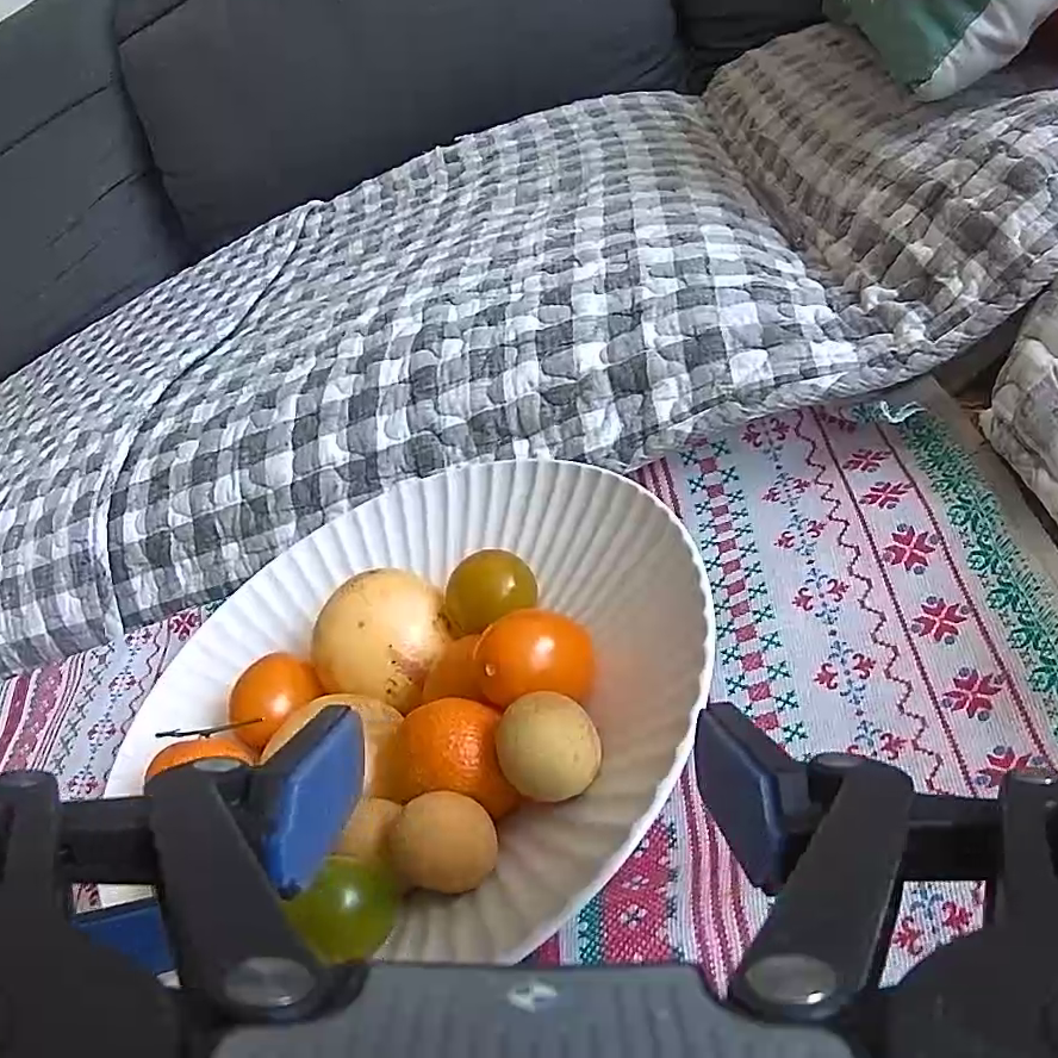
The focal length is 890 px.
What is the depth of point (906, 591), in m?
0.249
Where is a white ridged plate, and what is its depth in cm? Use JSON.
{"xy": [610, 560], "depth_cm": 27.1}
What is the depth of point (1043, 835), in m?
0.071
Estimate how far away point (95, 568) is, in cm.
41.2
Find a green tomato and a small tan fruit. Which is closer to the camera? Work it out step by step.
Green tomato: pixel (491, 582), depth: about 27.3 cm
Small tan fruit: pixel (439, 840), depth: about 20.4 cm
Comparison: 20.4 < 27.3
Closer to the camera: small tan fruit
